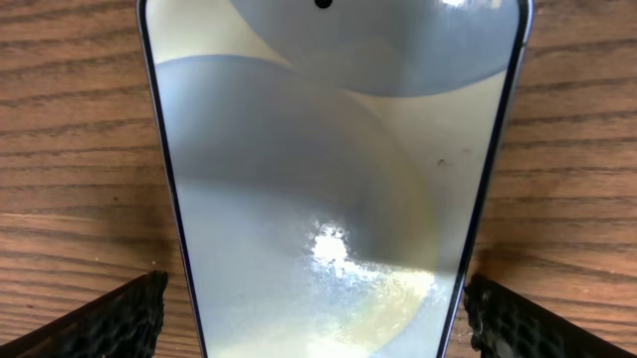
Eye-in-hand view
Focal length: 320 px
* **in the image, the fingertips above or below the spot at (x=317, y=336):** Above.
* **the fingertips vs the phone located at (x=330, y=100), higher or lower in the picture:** Lower.
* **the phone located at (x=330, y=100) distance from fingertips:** 5.6 centimeters.
